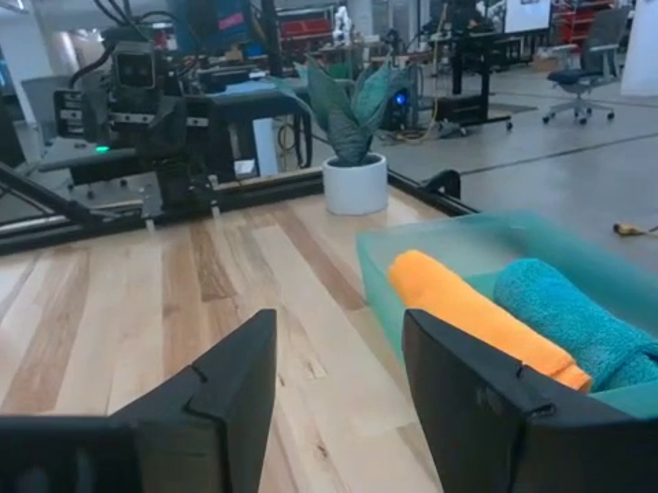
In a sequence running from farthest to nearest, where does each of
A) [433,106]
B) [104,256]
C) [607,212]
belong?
[433,106], [607,212], [104,256]

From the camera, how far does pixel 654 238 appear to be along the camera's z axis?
237.5cm

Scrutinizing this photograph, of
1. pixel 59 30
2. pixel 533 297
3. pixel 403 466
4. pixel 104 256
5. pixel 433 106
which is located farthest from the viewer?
pixel 433 106

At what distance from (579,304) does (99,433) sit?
377mm

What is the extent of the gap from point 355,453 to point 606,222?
2746 mm

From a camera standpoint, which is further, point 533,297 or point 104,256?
point 104,256

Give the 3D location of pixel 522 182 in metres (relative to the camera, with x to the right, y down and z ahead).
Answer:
(1.379, -0.455, 3.284)

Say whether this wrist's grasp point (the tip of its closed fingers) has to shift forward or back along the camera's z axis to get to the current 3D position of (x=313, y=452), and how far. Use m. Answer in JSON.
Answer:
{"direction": "forward", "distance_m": 0.182}

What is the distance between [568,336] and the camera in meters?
0.329

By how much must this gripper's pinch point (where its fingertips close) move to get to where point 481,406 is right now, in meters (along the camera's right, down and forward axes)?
(0.021, 0.006, -0.039)

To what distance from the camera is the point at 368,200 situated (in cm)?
67.6

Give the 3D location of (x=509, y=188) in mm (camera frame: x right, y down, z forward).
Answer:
(1245, -404, 3187)

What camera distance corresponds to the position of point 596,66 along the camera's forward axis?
4.401m

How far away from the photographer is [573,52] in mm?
4701

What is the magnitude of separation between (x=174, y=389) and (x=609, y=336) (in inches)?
12.71

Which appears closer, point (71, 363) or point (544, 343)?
point (544, 343)

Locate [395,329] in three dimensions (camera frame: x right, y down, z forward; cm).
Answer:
(5.4, 6.8, 37.1)

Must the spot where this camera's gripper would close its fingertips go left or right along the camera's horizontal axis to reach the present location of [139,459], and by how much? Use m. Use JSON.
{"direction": "left", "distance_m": 0.018}

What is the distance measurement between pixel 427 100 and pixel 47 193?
14.584ft

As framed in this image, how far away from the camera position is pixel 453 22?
416.0 cm

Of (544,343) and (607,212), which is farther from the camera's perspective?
(607,212)

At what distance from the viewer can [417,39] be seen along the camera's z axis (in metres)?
4.159

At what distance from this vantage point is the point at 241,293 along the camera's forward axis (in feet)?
1.595

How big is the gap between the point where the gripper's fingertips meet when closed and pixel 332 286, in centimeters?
37.9

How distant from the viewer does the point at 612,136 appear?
13.627ft

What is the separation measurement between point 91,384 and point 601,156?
412.5 cm

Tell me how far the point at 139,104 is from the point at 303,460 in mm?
453
